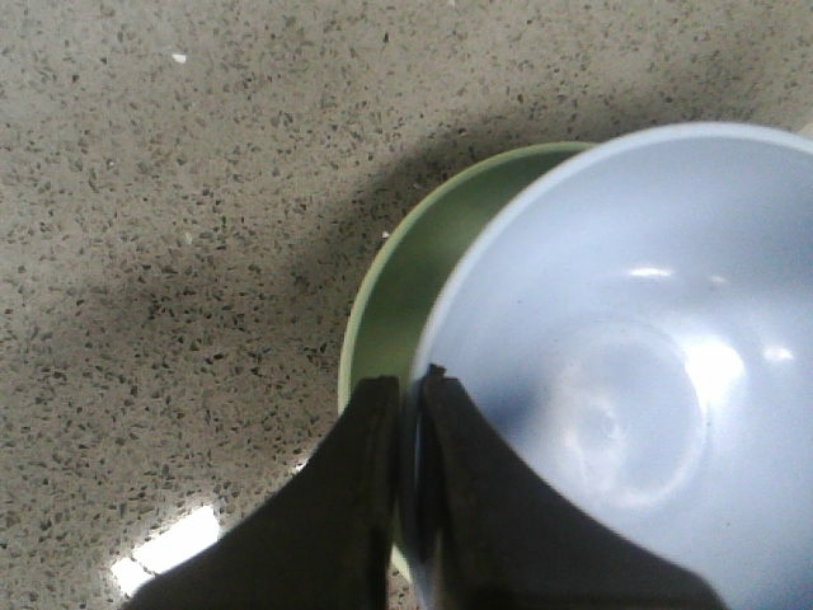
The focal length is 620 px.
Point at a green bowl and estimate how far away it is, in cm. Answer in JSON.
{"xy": [410, 270], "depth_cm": 16.9}
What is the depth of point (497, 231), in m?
0.126
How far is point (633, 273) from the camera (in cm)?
16.3
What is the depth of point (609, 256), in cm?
15.7
